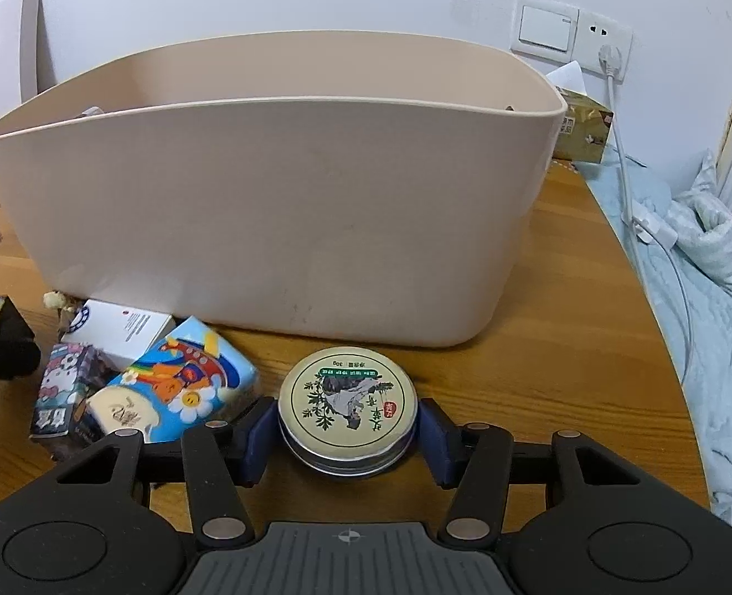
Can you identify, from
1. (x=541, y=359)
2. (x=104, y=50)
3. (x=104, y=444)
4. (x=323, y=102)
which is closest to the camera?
(x=104, y=444)

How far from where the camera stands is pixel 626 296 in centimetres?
23.4

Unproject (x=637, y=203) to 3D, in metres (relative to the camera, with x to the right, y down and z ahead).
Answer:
(0.309, -0.110, 0.389)

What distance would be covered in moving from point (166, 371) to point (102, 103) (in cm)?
24.0

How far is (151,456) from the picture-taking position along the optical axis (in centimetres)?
8.3

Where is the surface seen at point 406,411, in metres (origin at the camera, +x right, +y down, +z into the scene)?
(0.013, 0.037, 0.130)

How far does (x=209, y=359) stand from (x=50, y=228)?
10.8 cm

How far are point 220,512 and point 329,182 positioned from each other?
0.098 metres

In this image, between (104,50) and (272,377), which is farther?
(104,50)

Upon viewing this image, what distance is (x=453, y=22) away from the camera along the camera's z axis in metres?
0.453

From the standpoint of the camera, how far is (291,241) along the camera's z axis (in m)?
0.145

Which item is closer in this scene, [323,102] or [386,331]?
[323,102]

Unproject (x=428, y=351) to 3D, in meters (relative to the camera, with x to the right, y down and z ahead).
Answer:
(0.030, 0.026, 0.196)

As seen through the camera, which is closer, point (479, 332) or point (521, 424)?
point (521, 424)

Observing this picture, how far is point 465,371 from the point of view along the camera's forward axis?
187 mm

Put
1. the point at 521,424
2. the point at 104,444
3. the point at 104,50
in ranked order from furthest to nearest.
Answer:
the point at 104,50
the point at 521,424
the point at 104,444

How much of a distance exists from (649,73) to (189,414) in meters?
0.672

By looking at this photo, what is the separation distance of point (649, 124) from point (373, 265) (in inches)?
23.47

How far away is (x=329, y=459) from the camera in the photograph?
117mm

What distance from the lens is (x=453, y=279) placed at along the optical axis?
0.153 metres

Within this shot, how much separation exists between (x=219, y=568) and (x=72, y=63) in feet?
2.767

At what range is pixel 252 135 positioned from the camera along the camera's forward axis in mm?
114

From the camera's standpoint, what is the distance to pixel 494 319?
213 millimetres
